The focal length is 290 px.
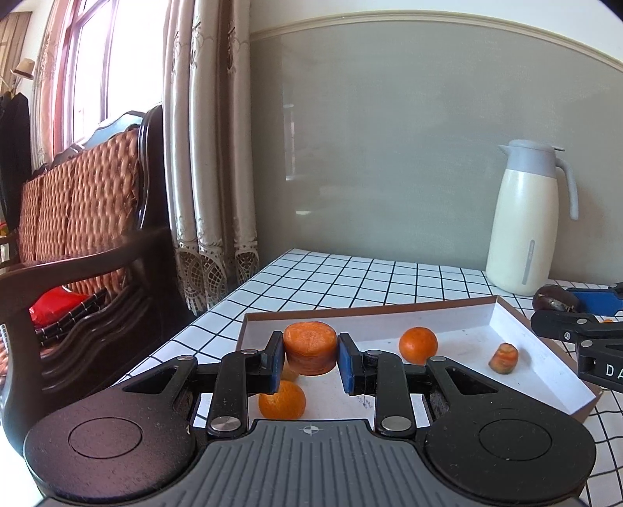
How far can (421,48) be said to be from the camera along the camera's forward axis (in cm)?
45.4

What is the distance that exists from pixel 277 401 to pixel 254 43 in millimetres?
774

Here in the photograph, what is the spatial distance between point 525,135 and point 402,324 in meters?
0.493

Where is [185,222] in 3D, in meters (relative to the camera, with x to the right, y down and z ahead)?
(-0.280, -0.106, 0.604)

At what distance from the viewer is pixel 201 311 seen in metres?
0.676

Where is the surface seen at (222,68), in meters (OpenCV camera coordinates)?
(-0.198, -0.451, 0.518)

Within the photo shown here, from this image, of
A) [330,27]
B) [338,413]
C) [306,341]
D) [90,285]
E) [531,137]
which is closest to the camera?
[306,341]

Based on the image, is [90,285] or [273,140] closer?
[273,140]

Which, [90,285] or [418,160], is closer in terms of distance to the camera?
[418,160]

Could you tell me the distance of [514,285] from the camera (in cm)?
42.9

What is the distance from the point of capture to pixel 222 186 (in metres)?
0.610

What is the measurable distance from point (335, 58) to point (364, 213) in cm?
36.8

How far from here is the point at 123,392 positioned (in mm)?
65

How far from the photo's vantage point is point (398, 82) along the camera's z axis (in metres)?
0.502

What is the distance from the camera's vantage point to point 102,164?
68.5 centimetres

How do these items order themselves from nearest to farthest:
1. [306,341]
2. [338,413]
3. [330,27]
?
[306,341]
[338,413]
[330,27]

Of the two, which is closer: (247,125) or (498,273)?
(498,273)

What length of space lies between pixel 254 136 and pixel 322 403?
621 millimetres

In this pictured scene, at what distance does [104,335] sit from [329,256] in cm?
56.2

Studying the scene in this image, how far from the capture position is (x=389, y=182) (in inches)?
22.95

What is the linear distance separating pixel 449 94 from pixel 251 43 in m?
0.498

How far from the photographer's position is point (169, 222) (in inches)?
25.36

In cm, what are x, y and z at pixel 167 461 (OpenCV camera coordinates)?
(-2.9, 3.9, 4.4)
